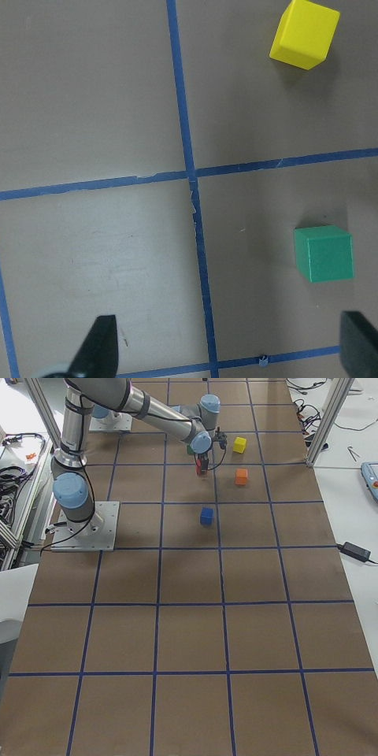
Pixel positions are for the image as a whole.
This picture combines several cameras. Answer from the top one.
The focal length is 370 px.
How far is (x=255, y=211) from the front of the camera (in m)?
0.435

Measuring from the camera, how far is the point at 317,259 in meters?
0.391

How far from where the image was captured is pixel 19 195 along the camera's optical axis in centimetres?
43.0

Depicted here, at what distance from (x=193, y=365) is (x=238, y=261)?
145 millimetres

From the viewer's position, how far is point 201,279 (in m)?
0.443

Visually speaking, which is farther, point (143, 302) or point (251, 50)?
point (143, 302)

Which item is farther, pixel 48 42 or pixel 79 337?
pixel 79 337

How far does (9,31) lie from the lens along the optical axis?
0.410 metres

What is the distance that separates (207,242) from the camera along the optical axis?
0.438 m

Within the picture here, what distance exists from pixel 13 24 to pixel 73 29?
6.6 centimetres

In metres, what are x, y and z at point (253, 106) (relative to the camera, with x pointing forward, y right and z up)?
(0.422, 0.074, 0.095)

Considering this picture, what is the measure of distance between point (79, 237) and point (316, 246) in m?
0.270

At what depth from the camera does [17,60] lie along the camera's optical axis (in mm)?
414

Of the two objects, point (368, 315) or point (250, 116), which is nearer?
point (250, 116)

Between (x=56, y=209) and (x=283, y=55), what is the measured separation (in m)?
0.309

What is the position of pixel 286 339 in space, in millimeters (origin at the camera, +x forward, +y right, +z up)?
(453, 121, -187)

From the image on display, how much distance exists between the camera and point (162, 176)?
42.9cm

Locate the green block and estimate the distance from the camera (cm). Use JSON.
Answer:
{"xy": [325, 253], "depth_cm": 39.0}
